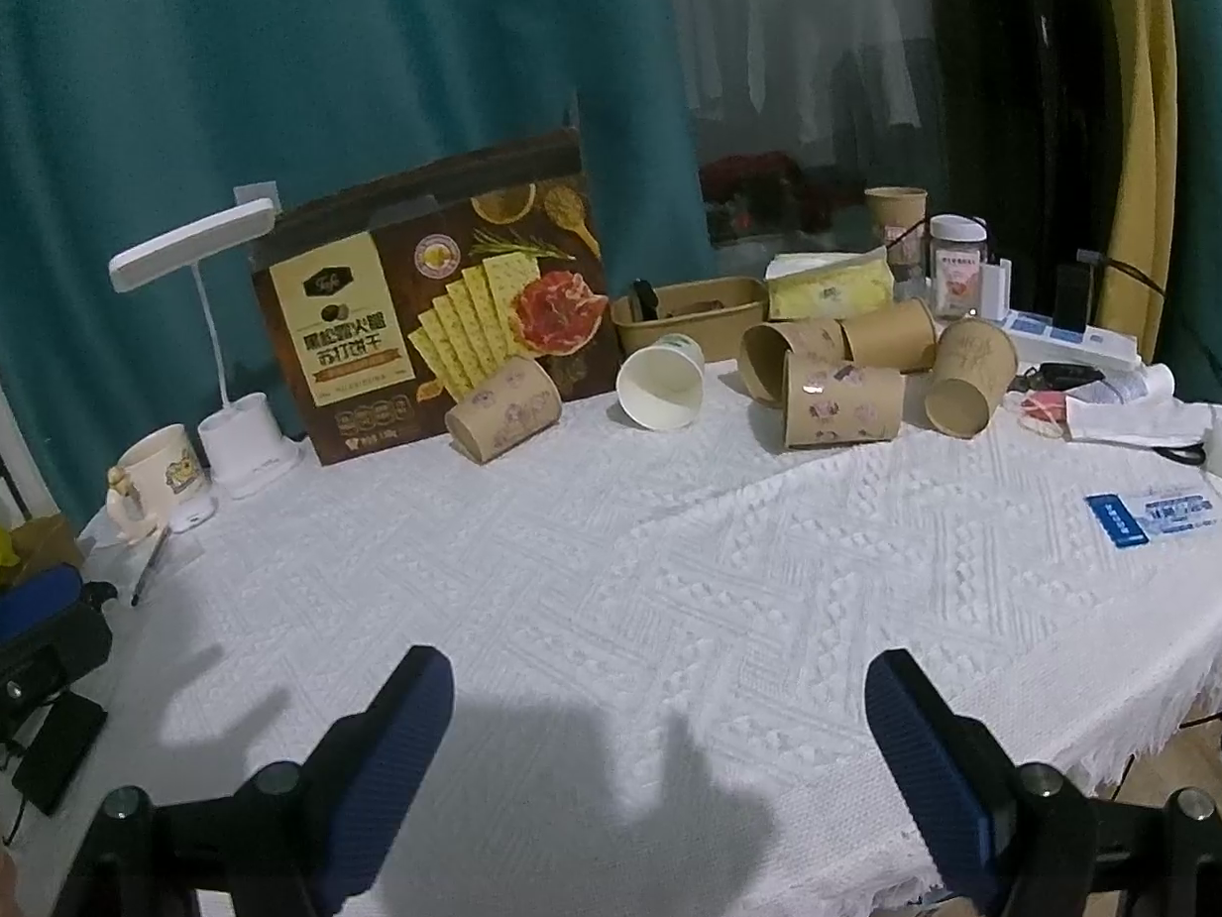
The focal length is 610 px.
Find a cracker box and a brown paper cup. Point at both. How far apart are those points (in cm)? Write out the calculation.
Cracker box: pixel (395, 288), depth ~ 50.8 cm
Brown paper cup: pixel (516, 401), depth ~ 51.2 cm
Offset across the image ~ 16.3 cm
Depth offset = 51.2 - 50.8 = 0.4 cm
Total distance = sqrt(offset across the image**2 + depth offset**2) = sqrt(16.3**2 + 0.4**2) = 16.3 cm
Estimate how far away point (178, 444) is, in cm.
52.8
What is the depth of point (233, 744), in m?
0.28
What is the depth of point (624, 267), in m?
0.66
